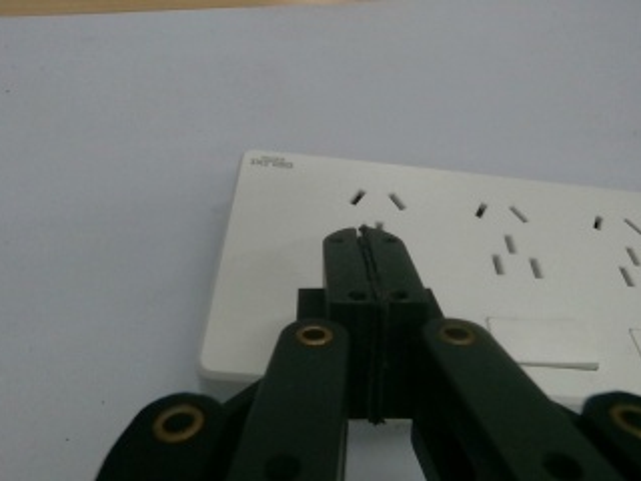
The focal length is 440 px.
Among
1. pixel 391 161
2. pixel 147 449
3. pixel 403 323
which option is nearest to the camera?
pixel 147 449

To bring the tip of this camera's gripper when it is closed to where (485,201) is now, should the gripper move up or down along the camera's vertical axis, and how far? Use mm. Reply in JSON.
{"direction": "up", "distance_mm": 22}

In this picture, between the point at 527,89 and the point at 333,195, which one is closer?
the point at 333,195

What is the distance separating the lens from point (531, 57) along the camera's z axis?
28.8 cm

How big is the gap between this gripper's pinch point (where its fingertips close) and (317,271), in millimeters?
18

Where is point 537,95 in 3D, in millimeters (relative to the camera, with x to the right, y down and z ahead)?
(129, -86, 258)

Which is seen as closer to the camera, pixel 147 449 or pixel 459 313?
pixel 147 449

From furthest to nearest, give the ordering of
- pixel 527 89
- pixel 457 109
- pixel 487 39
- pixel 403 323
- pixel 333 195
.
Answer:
pixel 487 39 → pixel 527 89 → pixel 457 109 → pixel 333 195 → pixel 403 323

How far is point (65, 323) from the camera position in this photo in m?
0.135

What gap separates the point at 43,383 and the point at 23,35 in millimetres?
207

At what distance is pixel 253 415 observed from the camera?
0.183 ft

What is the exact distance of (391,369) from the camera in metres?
0.081

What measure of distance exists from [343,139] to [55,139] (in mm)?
128

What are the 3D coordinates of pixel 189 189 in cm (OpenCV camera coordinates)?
(-5.4, -2.1, 17.7)

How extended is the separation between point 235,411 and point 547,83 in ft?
0.932

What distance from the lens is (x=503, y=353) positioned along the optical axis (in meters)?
0.069

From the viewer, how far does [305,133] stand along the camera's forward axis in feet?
0.686

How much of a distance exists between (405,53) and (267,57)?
3.42 inches

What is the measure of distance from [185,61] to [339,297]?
0.205 m

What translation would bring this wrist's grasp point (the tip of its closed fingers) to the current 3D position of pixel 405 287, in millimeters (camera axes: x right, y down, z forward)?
(8, 1, -30)

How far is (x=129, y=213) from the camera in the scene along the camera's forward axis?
16.5 centimetres

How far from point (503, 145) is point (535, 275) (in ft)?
0.344

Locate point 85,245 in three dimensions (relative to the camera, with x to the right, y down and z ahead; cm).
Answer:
(-8.4, 0.2, 15.3)

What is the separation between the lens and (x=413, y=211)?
0.493ft

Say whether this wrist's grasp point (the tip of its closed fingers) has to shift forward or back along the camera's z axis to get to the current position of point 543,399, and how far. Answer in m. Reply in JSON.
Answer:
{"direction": "back", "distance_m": 0.056}

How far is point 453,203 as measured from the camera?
155 millimetres
